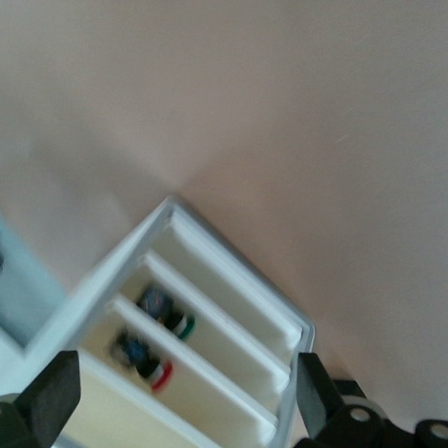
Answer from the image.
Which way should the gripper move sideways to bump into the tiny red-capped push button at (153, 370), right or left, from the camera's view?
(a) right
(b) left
b
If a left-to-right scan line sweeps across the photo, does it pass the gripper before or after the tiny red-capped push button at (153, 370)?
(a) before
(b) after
b
